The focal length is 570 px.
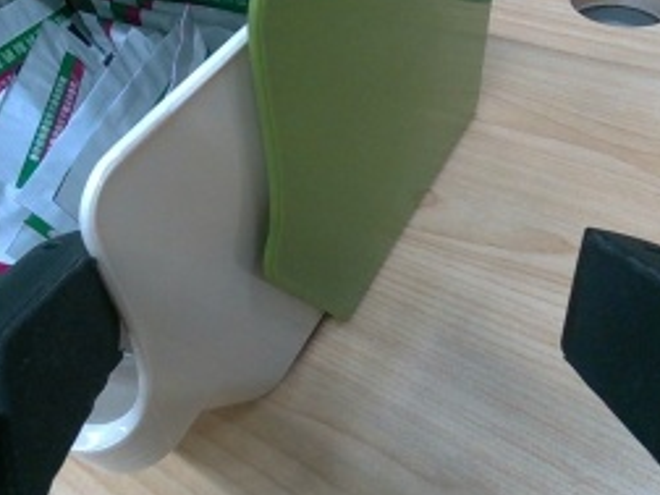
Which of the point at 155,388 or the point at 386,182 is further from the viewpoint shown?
the point at 386,182

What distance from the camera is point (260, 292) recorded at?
5.39 inches

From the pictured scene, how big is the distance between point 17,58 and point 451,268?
16.1 centimetres

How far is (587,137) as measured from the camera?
9.37 inches

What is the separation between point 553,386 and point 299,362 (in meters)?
0.077

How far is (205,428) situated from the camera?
0.175 m

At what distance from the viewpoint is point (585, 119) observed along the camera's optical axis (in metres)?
0.245

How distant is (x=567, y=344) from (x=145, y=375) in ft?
0.239

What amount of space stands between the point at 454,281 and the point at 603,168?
80 mm

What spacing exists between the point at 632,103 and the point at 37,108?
0.232 m

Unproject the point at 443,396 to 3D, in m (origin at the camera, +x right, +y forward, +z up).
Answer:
(0.034, 0.176, -0.045)

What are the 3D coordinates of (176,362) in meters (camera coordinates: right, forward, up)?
(-0.028, 0.103, -0.021)

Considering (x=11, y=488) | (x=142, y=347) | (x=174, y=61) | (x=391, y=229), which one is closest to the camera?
(x=11, y=488)

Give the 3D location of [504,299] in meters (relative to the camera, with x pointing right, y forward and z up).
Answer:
(0.058, 0.195, -0.017)

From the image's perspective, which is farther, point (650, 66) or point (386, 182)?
point (650, 66)

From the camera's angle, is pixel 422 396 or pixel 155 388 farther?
pixel 422 396

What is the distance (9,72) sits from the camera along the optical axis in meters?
0.171

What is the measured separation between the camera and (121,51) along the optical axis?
0.166m

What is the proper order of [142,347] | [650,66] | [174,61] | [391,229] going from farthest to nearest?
[650,66] → [391,229] → [174,61] → [142,347]

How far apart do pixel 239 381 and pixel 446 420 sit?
64 millimetres

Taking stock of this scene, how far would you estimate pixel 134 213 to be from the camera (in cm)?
7.8

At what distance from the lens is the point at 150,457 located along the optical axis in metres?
0.115

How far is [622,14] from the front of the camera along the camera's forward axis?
31.6cm
